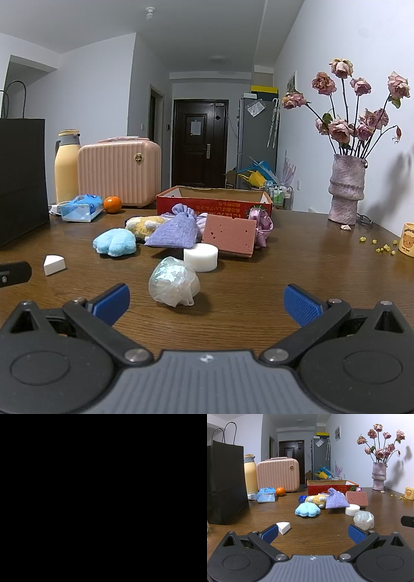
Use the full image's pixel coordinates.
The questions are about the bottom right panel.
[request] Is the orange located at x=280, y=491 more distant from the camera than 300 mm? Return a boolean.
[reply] true
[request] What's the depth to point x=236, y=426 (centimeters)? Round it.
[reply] Its depth is about 215 cm.
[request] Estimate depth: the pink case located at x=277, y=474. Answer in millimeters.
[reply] Roughly 714 mm from the viewpoint.
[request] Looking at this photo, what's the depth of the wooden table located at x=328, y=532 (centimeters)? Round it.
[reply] It's 31 cm away.
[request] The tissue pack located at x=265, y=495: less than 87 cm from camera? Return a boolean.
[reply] true
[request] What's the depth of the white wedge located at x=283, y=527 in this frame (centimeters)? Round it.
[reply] 30 cm or so.
